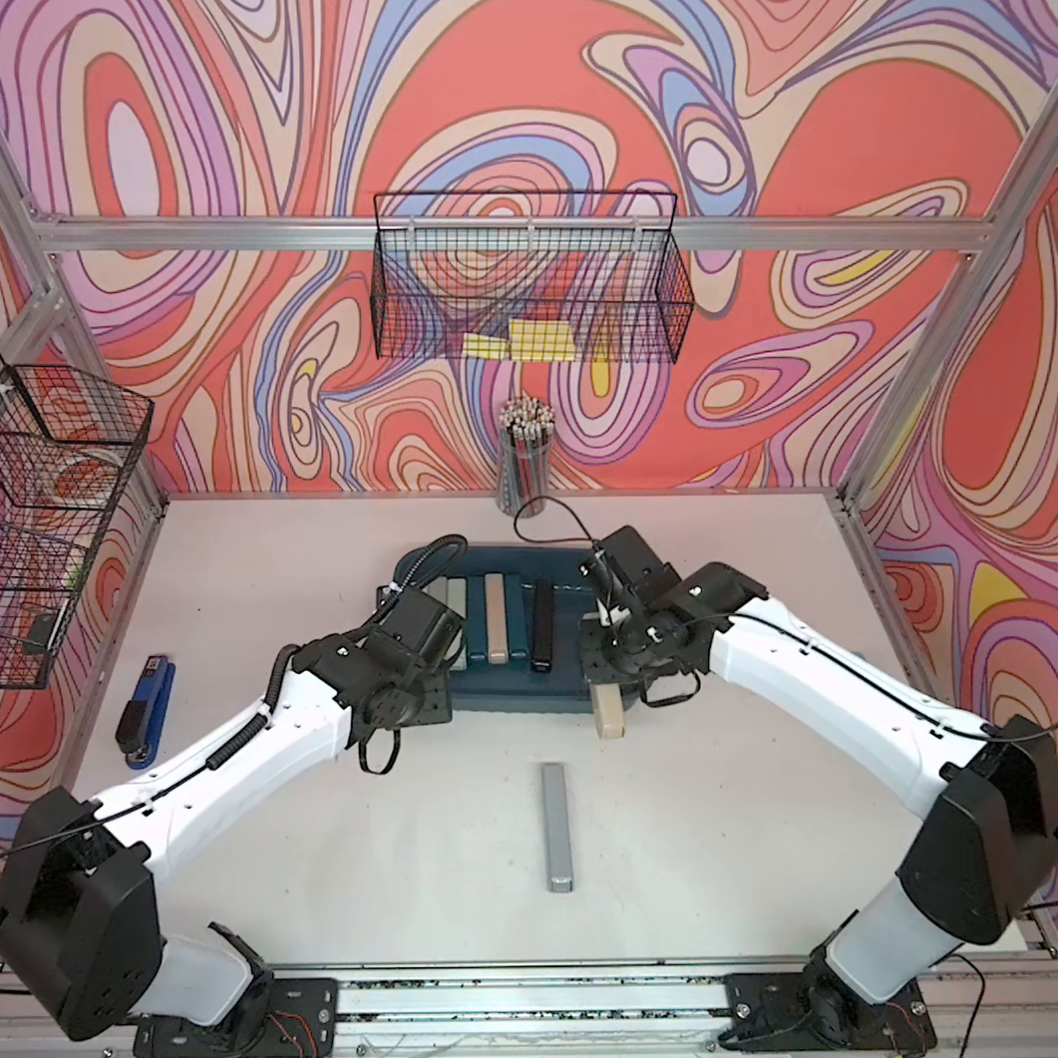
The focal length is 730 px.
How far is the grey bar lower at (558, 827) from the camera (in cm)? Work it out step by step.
Actual size ~ 14.1 cm
Endpoints: (555, 763), (560, 891)
Size in pixels = sqrt((560 - 555)**2 + (891 - 763)**2) = 128 px
Distance from the camera = focal length * actual size / size in pixels = 730 * 14.1 / 128 = 80.4 cm
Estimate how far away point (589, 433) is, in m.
1.18
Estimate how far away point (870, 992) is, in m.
0.62
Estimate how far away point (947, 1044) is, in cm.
74.0
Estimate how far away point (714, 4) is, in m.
0.76
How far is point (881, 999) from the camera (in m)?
0.61
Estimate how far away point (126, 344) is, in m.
1.03
